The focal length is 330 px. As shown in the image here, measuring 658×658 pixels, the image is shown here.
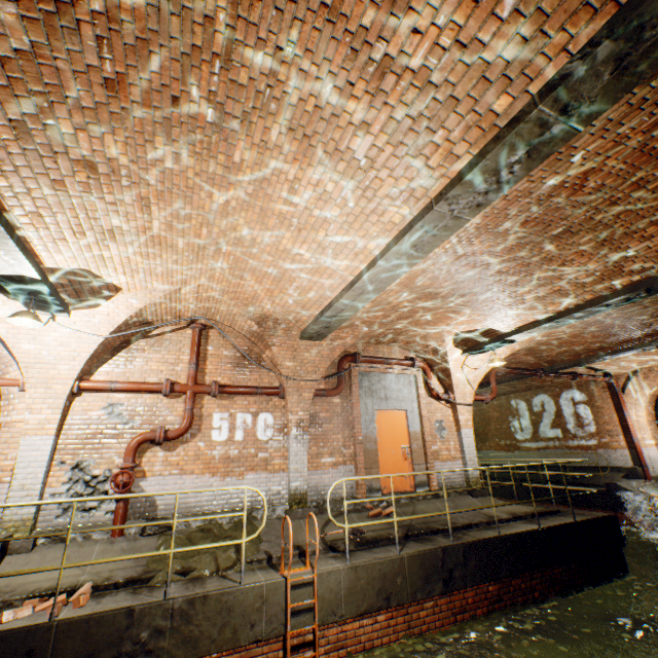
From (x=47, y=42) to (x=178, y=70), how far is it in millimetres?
866

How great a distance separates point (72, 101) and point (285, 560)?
6.88m

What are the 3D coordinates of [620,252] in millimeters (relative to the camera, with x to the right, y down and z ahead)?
(4810, -1264, 5430)

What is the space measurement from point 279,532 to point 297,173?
6.69 meters

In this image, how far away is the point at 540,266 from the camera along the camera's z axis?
5.96 meters

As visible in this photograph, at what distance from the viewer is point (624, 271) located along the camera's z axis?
582cm

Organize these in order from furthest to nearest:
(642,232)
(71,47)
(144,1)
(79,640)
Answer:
(642,232)
(79,640)
(71,47)
(144,1)

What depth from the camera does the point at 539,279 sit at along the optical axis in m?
6.32

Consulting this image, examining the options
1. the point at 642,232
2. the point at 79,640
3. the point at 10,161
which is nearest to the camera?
the point at 10,161

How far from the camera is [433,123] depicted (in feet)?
9.93

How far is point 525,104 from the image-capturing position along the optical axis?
2.75m

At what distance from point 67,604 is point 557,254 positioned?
8.99 metres

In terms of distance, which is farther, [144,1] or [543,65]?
[543,65]

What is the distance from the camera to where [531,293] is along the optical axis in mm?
6789

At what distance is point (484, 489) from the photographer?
943cm

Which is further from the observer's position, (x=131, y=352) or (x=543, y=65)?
(x=131, y=352)

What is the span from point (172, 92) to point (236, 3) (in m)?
0.92

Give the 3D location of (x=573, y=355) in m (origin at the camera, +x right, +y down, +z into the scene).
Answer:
(8.32, 0.89, 11.21)

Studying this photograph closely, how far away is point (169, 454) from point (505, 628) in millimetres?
7366

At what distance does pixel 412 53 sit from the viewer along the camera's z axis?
8.45 ft

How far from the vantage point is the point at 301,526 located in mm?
7012

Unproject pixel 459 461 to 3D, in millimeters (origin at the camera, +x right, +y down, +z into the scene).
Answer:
(3857, 3918, 9758)

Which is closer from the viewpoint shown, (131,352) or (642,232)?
(642,232)
